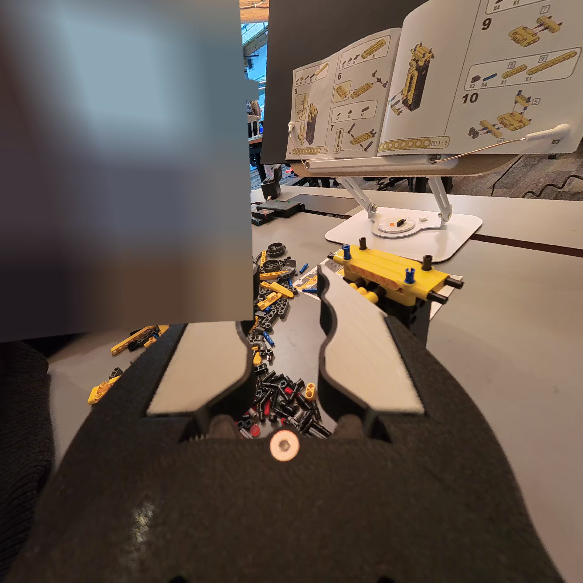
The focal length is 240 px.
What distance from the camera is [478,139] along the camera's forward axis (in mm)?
230

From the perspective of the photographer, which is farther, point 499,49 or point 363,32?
point 363,32

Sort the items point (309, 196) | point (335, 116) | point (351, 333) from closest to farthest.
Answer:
point (351, 333) < point (335, 116) < point (309, 196)

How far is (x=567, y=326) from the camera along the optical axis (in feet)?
0.738

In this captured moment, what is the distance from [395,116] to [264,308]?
0.275 m

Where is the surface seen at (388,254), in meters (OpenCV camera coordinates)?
(0.067, -0.025, 0.168)

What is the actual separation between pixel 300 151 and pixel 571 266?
0.392 meters

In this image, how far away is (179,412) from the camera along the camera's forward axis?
2.46 inches

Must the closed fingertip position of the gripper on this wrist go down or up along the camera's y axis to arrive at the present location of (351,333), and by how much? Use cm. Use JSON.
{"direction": "down", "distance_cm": 2.9}

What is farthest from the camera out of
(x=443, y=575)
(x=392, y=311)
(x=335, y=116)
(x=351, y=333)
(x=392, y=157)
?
(x=335, y=116)

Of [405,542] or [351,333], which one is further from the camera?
[351,333]

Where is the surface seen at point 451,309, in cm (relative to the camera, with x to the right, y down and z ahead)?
(17.7, 2.0, 27.1)

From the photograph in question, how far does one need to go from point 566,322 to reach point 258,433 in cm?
29.9

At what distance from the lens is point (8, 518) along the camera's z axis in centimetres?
18.7

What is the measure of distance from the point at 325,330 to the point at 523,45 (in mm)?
292

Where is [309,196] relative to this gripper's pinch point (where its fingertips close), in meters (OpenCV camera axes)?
(0.056, -0.274, 0.587)

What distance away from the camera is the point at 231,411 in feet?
0.226

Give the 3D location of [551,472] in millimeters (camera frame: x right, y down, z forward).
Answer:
(161, 112, 151)

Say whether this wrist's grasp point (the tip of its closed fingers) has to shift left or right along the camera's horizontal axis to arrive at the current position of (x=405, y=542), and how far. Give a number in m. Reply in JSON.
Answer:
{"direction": "right", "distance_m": 0.019}

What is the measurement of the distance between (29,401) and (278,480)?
383 millimetres

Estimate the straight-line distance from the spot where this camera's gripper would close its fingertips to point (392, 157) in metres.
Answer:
0.231

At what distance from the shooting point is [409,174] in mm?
295

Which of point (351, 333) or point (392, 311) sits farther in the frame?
point (392, 311)

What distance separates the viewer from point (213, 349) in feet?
0.263

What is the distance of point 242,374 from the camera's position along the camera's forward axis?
72 millimetres

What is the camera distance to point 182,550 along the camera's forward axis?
39 mm

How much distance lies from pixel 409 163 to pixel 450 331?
0.189m
